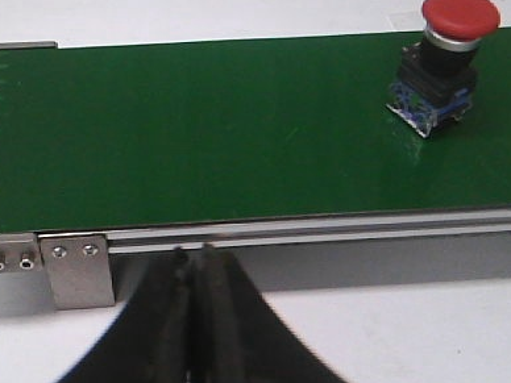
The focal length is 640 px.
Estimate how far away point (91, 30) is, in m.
0.546
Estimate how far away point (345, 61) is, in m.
0.416
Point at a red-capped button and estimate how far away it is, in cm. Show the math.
Position in the image: (461, 15)
Edge pixels: (423, 15), (499, 15)
Size in the image = 499 − 423 = 76 px
Actual size ≈ 3.7 cm
Depth = focal length × actual size ÷ size in the image = 640 × 3.7 ÷ 76 = 31.2 cm
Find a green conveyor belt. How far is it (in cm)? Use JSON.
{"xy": [140, 136], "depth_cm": 36.9}
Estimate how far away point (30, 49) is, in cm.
42.2
